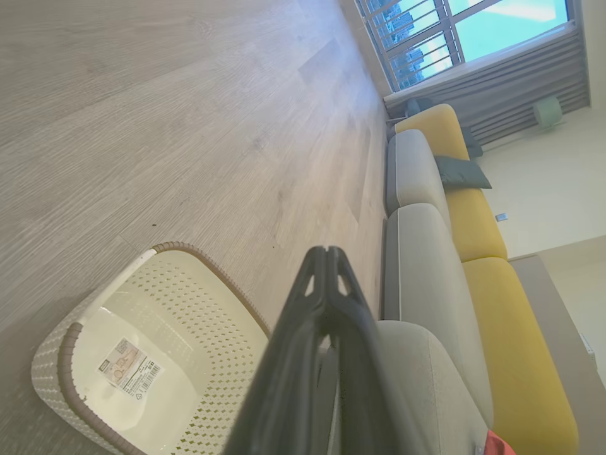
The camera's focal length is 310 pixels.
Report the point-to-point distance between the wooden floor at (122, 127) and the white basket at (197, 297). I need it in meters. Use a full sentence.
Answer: The estimated distance from the white basket at (197, 297) to the wooden floor at (122, 127) is 0.36 m.
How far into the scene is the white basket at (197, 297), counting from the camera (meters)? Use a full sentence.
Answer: The z-distance from the camera to the white basket at (197, 297) is 0.53 m.
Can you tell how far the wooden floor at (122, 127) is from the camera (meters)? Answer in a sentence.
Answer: The camera's distance to the wooden floor at (122, 127) comes out to 0.61 m.
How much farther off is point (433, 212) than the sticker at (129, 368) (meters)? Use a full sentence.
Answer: Relative to the camera, point (433, 212) is deeper than the sticker at (129, 368) by 1.32 m.
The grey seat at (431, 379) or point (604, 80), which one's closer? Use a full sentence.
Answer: Weighing point (604, 80) against the grey seat at (431, 379) for camera distance, the nearer is the grey seat at (431, 379).
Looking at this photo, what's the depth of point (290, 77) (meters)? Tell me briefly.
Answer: The camera sees point (290, 77) at a depth of 1.39 m.
